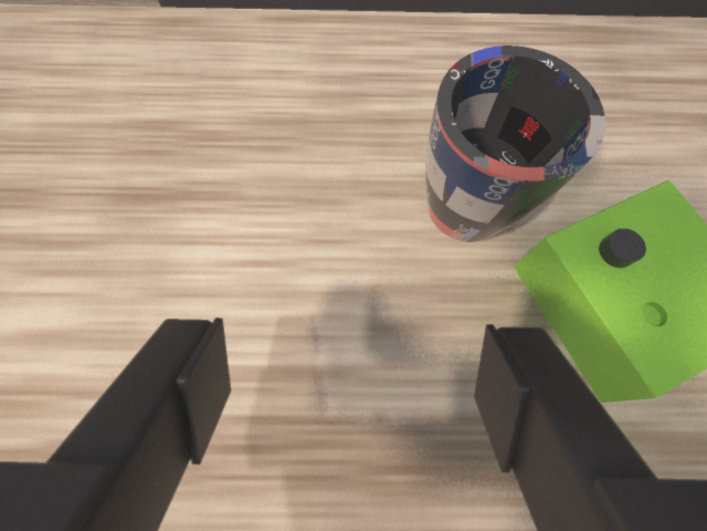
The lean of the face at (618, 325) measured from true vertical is 90°.
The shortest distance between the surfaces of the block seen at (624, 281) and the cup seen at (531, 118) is 1.1 centimetres.
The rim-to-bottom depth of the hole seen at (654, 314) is 0.3 centimetres.
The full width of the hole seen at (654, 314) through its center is 0.9 centimetres.
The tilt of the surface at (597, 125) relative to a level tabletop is 1°.
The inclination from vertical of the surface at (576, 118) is 2°.
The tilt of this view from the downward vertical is 21°.
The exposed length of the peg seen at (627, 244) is 0.7 centimetres.
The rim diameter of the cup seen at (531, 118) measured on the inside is 4.7 centimetres.
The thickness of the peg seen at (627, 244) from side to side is 1.4 centimetres.
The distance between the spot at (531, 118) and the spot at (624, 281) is 7.3 centimetres.
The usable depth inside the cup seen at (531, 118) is 6.3 centimetres.
